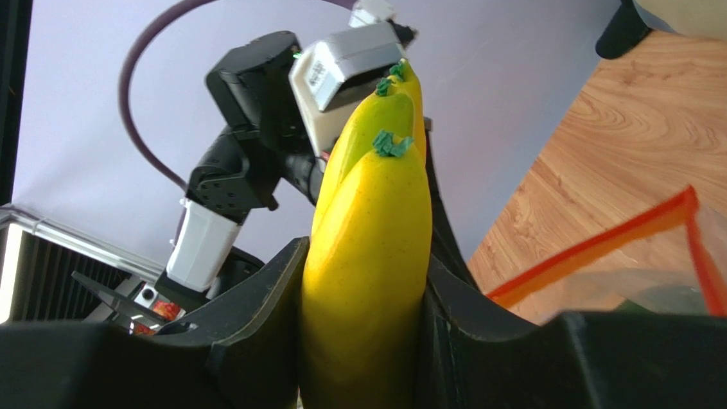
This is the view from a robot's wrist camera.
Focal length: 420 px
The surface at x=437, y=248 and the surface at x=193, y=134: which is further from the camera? surface at x=193, y=134
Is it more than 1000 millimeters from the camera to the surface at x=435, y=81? No.
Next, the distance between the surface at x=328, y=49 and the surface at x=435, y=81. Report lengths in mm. 580
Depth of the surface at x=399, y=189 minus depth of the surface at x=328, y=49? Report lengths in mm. -106
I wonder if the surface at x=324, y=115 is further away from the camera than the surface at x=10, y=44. No.
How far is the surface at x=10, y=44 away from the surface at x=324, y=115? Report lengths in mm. 2296
